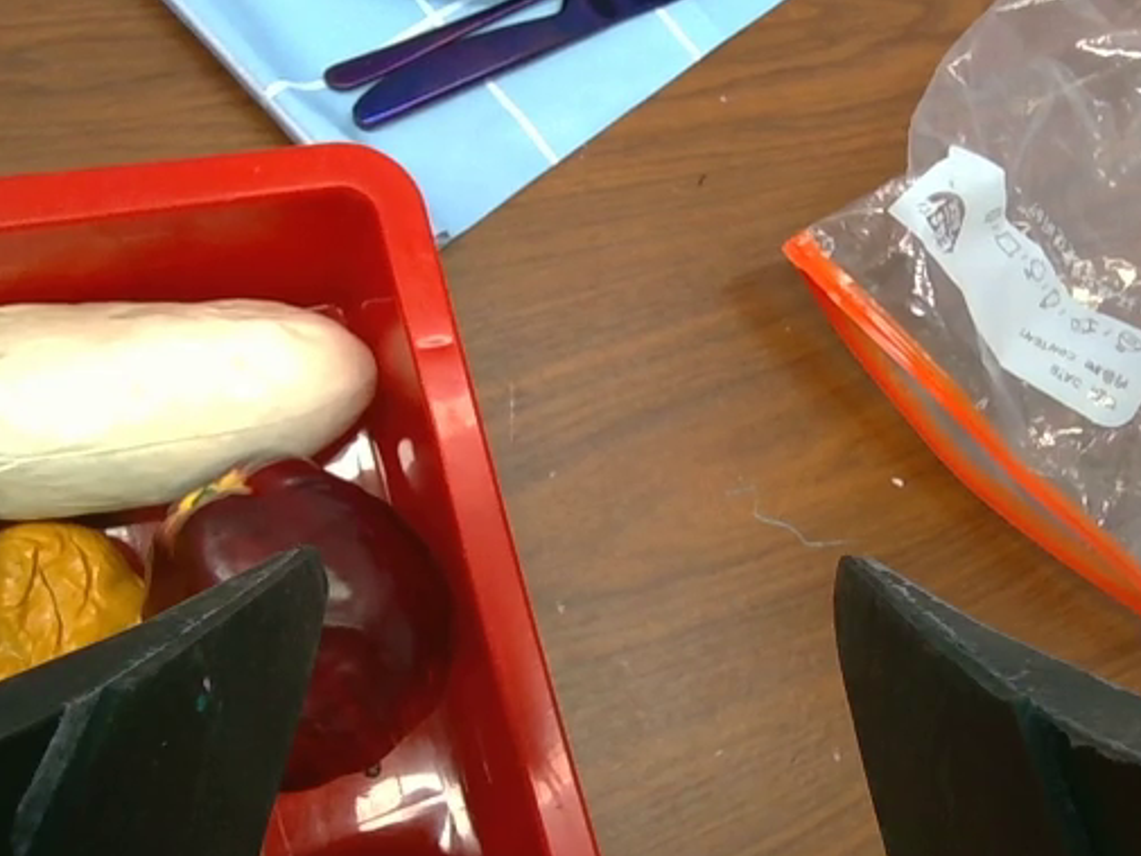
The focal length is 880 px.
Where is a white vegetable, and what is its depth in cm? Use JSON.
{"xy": [30, 412], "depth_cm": 21.5}
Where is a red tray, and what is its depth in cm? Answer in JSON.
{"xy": [310, 226], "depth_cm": 24.2}
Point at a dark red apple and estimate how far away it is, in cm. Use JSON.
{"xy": [380, 667], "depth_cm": 21.3}
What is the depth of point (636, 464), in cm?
32.5
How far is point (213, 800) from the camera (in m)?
0.108
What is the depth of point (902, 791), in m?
0.114
